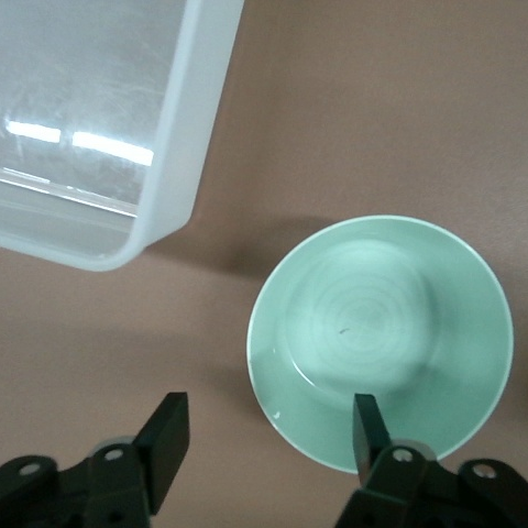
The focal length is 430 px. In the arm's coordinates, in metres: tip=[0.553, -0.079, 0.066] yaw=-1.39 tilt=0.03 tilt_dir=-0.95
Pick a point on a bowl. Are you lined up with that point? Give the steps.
Bowl: at (384, 307)
Going straight down, the gripper lands at: (271, 400)
Gap right in the picture ≈ 0.060 m
Gap up in the picture ≈ 0.036 m
Picture right, in the arm's axes = (cos(yaw), sin(yaw)) = (cos(-1.39), sin(-1.39)) = (0.180, -0.984)
Picture up, in the arm's axes = (-sin(yaw), cos(yaw)) = (0.984, 0.180)
Move = gap right × picture right + gap up × picture up = 0.060 × (0.180, -0.984) + 0.036 × (0.984, 0.180) = (0.046, -0.053) m
New position = tip + move = (0.553, -0.079) + (0.046, -0.053) = (0.599, -0.132) m
Length of the move = √(0.046² + (-0.053)²) = 0.070 m
Lined up (within 0.02 m)? 0.070 ≥ 0.02, so no
